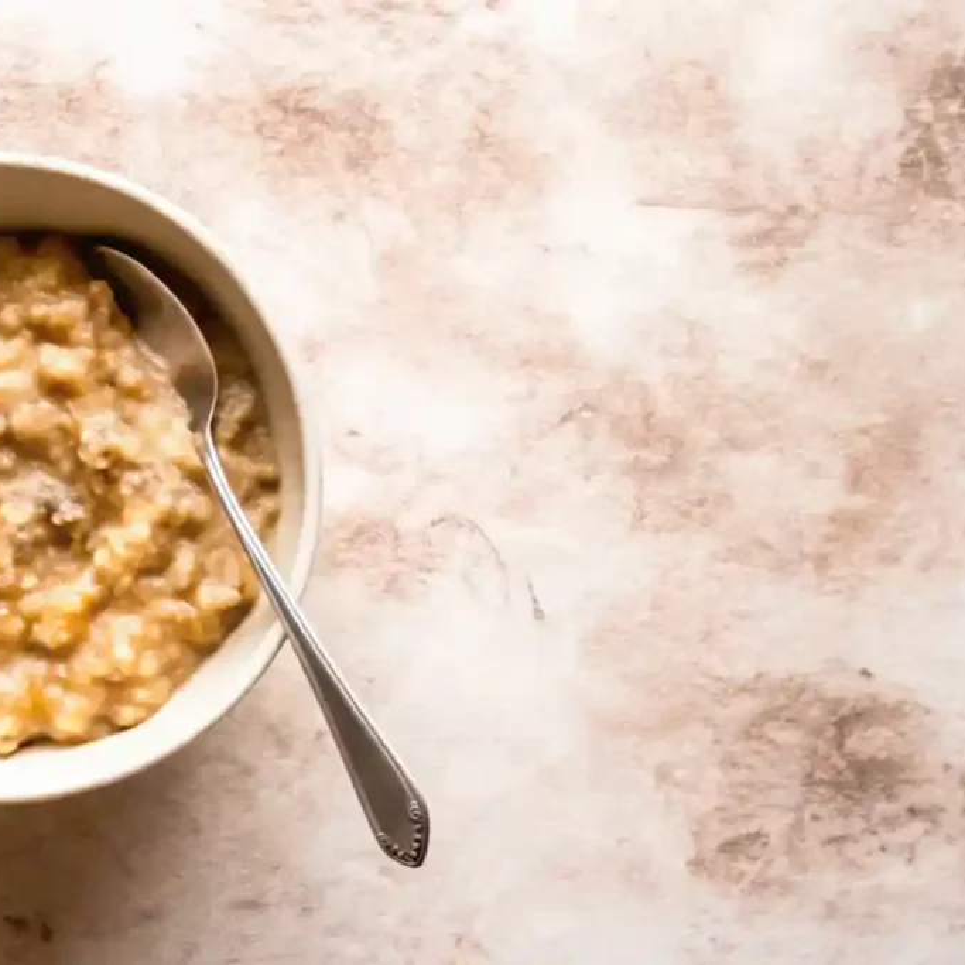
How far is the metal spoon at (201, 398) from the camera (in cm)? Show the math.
Edge pixels: (127, 256), (424, 862)
Real size across the view ≈ 15.5 cm
Size in the image = sqrt((424 - 127)^2 + (862 - 256)^2) = 675 px
Focal length ≈ 2730 px
Depth = focal length * real size / size in the image = 2730 * 15.5 / 675 = 62.7 cm
